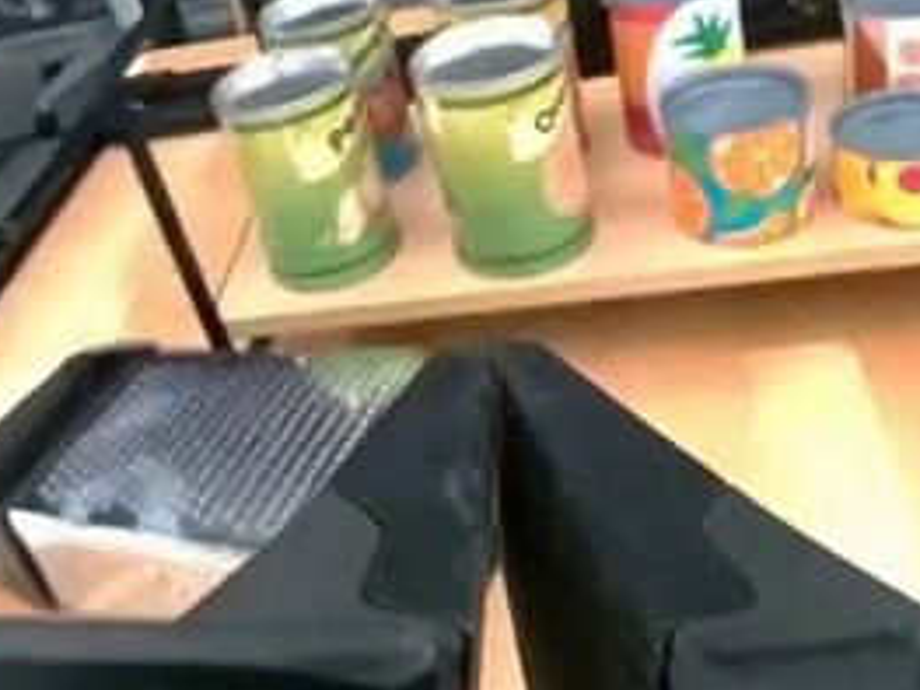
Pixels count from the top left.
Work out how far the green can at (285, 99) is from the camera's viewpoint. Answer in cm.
About 50.0 cm

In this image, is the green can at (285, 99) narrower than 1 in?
No

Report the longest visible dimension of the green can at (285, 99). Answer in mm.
About 112 mm

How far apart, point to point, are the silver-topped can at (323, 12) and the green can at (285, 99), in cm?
About 11.5 cm

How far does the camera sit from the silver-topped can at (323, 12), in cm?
About 60.1 cm

